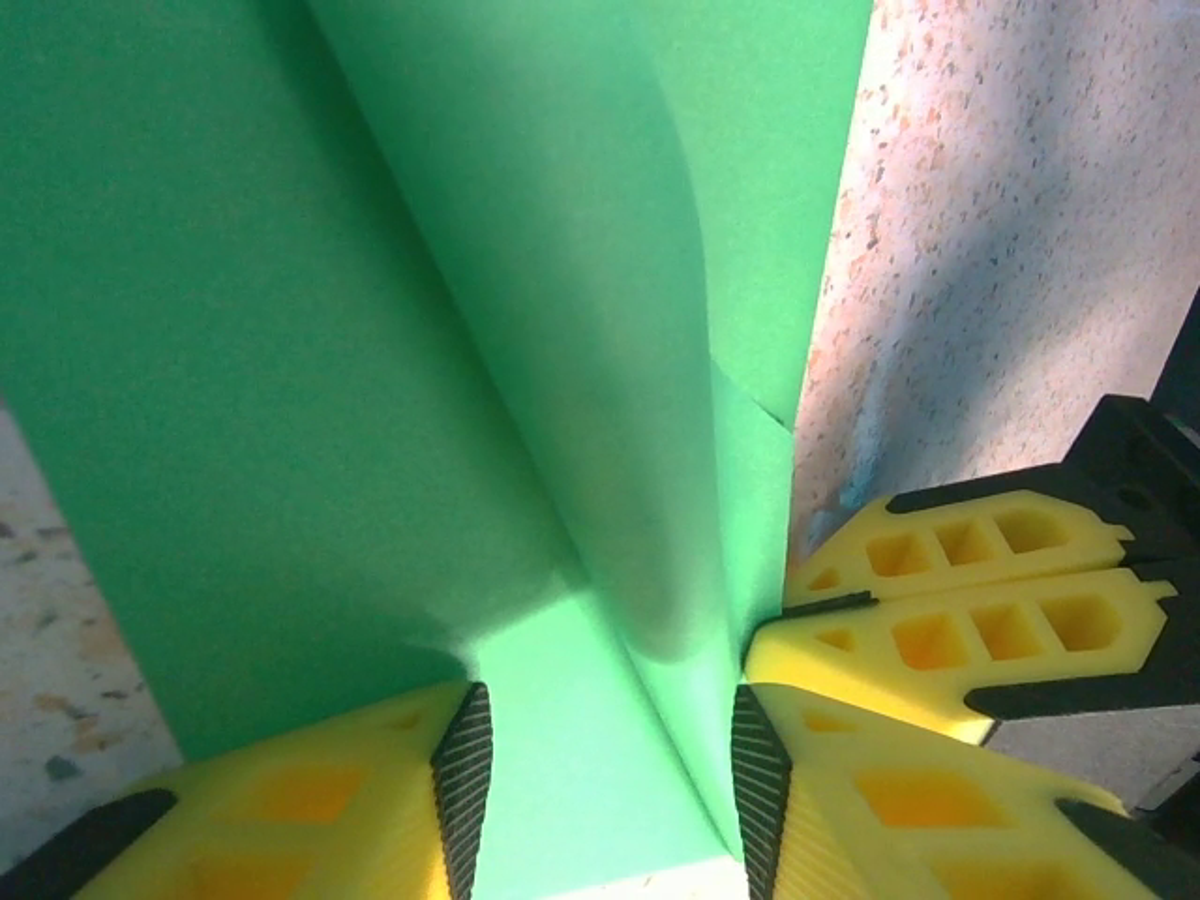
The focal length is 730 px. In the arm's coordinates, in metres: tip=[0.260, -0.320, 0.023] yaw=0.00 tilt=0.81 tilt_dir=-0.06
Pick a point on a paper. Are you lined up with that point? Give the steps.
Paper: at (338, 375)
Spot straight below the gripper: (541, 663)
Gap right in the picture ~ -0.021 m
Gap up in the picture ~ 0.049 m
Picture right, in the arm's axes = (cos(yaw), sin(yaw)) = (cos(0.00), sin(0.00)) = (1.000, 0.000)
Picture up, in the arm's axes = (-sin(yaw), cos(yaw)) = (0.000, 1.000)
Move = gap right * picture right + gap up * picture up = -0.021 * (1.000, 0.000) + 0.049 * (0.000, 1.000) = (-0.021, 0.049) m
Goal = tip + move = (0.260, -0.320) + (-0.021, 0.049) = (0.239, -0.271) m
Distance to move = sqrt((-0.021)**2 + 0.049**2) = 0.053 m
Lined up (within 0.02 m)? 0.053 >= 0.02, so no
